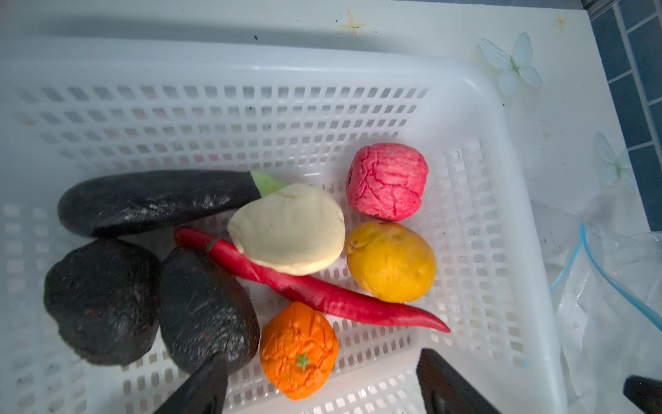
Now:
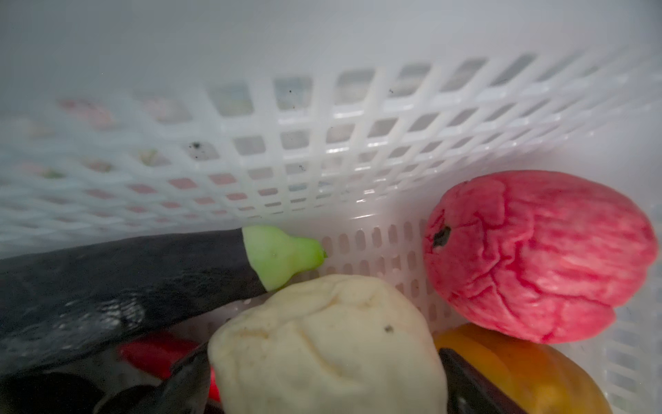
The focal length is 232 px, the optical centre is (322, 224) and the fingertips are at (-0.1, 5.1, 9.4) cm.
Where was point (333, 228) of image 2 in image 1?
[297, 180]
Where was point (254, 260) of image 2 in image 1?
[256, 182]
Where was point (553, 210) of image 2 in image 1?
[383, 150]
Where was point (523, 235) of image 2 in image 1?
[373, 159]
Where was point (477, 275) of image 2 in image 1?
[361, 182]
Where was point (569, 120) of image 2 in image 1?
[400, 117]
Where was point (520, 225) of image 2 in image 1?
[372, 156]
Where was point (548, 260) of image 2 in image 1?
[383, 168]
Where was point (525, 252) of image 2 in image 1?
[375, 166]
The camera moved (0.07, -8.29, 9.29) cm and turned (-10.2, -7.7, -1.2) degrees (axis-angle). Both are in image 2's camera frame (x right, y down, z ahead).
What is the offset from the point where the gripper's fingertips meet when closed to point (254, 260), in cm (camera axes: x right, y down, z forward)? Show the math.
Same point in image 1: (256, 182)
Lens distortion: small
Corrected for the turn = (256, 182) rotated by (10.2, 7.7, 1.2) degrees = (288, 138)
Shift in y = 138 - 260 = -122 px
Pixels from centre = 138 - 224 = -86 px
Depth = (focal length * move down - pixels from centre * move ahead) / shift = (232 * (-8.29) - (-86) * 9.29) / (-122) = (-1923.28 - (-798.94)) / (-122) = -1124.34 / (-122) = 9.2 cm
Right of the camera = (x - centre x) * depth / focal length = (254 - 322) * 9.2 / 232 = -2.7 cm
Down from the camera = (y - centre y) * depth / focal length = (260 - 224) * 9.2 / 232 = 1.4 cm
From the fingertips = (right, down, depth) - fingertips = (-2.7, 1.4, 9.2) - (-0.1, 5.1, 9.4) = (-2.6, -3.7, -0.2) cm
Between the fingers? no
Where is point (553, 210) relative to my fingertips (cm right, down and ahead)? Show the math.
Same point in image 1: (383, 150)
Lens distortion: small
Corrected for the turn = (383, 150) rotated by (10.2, 7.7, 1.2) degrees = (427, 98)
Shift in x = 427 - 553 = -126 px
Pixels from centre = 427 - 322 = 105 px
Depth = (focal length * move right - pixels from centre * move ahead) / shift = (232 * 0.07 - 105 * 9.29) / (-126) = (16.24 - 975.45) / (-126) = -959.21 / (-126) = 7.6 cm
Right of the camera = (x - centre x) * depth / focal length = (553 - 322) * 7.6 / 232 = 7.6 cm
Down from the camera = (y - centre y) * depth / focal length = (210 - 224) * 7.6 / 232 = -0.5 cm
From the fingertips = (right, down, depth) - fingertips = (7.6, -0.5, 7.6) - (-0.1, 5.1, 9.4) = (7.7, -5.6, -1.8) cm
Between the fingers? no
